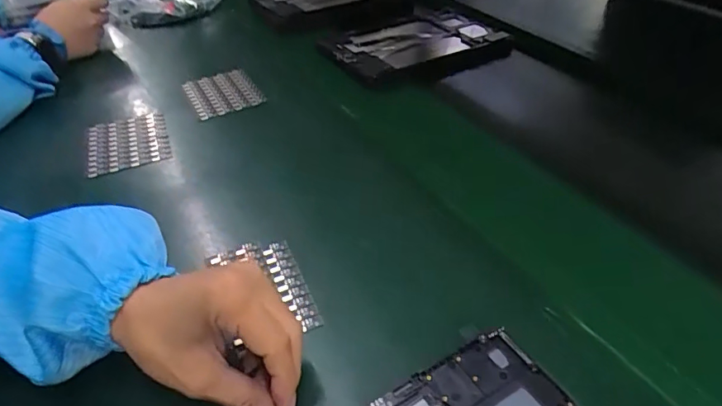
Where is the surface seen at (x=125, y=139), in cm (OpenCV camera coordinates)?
(-25.6, -7.0, 52.9)

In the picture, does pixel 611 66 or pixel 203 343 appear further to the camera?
pixel 611 66

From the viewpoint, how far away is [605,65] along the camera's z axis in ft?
2.534

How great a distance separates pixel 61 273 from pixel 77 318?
0.092ft

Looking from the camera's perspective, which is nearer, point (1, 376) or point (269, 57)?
point (1, 376)

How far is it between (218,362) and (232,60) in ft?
2.323

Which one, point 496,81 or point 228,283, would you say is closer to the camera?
point 228,283

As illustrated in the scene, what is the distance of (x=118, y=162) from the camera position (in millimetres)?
497

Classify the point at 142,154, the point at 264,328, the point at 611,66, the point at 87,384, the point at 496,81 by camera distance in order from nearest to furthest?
the point at 264,328 < the point at 87,384 < the point at 142,154 < the point at 496,81 < the point at 611,66

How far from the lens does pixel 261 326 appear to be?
256 mm

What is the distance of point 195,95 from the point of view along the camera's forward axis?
59.4 cm

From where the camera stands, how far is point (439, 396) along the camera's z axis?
265mm

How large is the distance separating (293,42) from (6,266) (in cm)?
54.8

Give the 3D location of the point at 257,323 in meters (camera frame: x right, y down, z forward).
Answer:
(-0.054, 0.063, 0.255)

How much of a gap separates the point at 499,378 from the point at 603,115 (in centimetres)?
69.6

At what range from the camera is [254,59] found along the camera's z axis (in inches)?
32.70

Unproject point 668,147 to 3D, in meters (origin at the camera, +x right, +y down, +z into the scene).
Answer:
(0.594, -0.108, 0.924)

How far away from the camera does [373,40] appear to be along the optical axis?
71.7cm

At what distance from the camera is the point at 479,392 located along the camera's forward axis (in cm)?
26.7

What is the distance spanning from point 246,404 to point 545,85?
0.643 m

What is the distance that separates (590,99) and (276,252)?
62.9cm

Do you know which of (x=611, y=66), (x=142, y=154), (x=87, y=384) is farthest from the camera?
(x=611, y=66)

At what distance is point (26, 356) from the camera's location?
278 mm
